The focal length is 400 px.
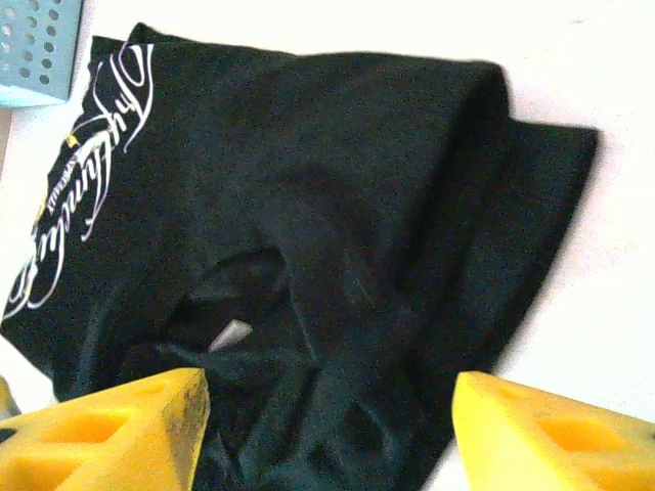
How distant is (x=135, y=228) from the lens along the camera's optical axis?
23.5 centimetres

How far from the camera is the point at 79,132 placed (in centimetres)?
28.6

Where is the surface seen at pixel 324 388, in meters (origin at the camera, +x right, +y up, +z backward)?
(0.000, -0.055, -0.156)

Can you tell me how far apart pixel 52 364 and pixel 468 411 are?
0.851 feet

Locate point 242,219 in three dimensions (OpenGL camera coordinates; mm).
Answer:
(-37, 12, -178)

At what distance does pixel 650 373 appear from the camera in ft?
0.400

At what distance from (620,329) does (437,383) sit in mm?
62

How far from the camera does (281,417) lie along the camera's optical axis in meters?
0.174

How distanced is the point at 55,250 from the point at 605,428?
312 mm

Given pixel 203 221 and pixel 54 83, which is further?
pixel 54 83

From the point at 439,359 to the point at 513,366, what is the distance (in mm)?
26

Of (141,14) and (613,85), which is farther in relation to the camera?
(141,14)

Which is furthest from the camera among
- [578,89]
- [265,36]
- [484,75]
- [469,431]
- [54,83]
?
[54,83]

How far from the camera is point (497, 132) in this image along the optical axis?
136 mm

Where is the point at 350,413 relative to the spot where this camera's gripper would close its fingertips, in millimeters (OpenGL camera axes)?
(8, -32, -62)

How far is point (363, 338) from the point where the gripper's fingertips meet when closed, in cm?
4.7

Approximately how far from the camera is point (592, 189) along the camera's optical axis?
13.4cm

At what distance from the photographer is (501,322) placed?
13.9cm

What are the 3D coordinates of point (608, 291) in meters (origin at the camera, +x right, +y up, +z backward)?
(0.092, -0.015, -0.129)

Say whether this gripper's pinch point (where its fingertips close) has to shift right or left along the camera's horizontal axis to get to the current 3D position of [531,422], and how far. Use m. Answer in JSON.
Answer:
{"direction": "right", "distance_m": 0.034}

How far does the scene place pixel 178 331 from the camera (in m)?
0.212

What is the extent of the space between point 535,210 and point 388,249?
5.3 centimetres

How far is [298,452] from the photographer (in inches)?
6.99

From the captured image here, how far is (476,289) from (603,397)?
0.167ft

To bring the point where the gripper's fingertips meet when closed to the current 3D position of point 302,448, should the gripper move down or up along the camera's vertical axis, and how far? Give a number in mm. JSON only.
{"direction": "down", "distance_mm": 55}

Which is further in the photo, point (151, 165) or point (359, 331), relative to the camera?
point (151, 165)

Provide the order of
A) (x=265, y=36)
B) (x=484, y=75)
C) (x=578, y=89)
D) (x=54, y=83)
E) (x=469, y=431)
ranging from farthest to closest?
(x=54, y=83) → (x=265, y=36) → (x=578, y=89) → (x=484, y=75) → (x=469, y=431)
